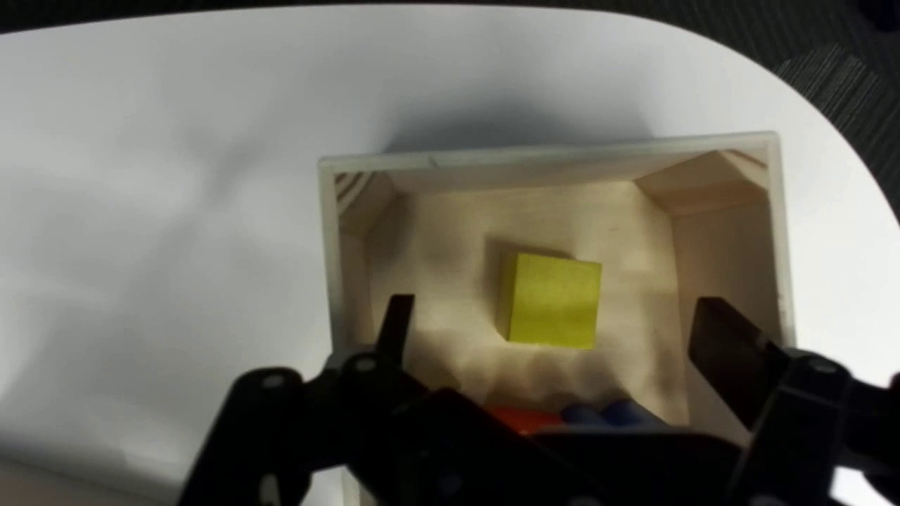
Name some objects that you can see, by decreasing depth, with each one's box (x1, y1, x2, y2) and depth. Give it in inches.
wooden box: [320, 133, 792, 443], 8.2 in
blue object: [560, 403, 611, 427], 7.7 in
blue object: [600, 399, 667, 427], 7.6 in
yellow cube: [496, 253, 601, 349], 6.9 in

